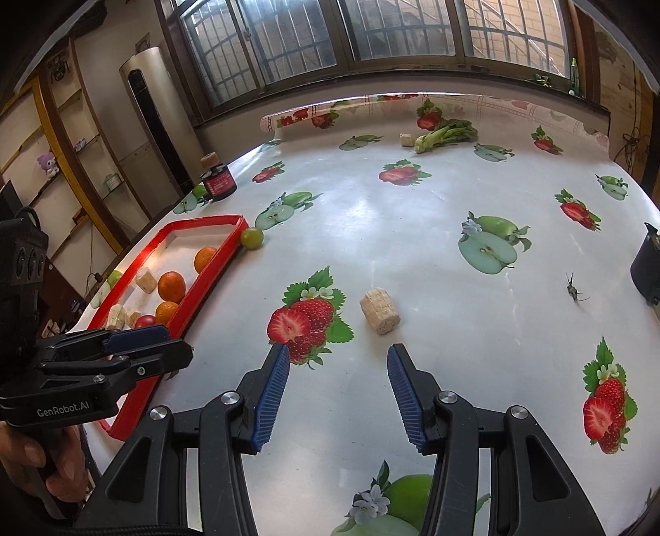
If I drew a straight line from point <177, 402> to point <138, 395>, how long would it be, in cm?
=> 4.2
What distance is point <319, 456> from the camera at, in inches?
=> 5.3
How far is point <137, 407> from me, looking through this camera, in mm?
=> 159
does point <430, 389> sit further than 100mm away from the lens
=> No.
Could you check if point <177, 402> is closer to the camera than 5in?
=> No.
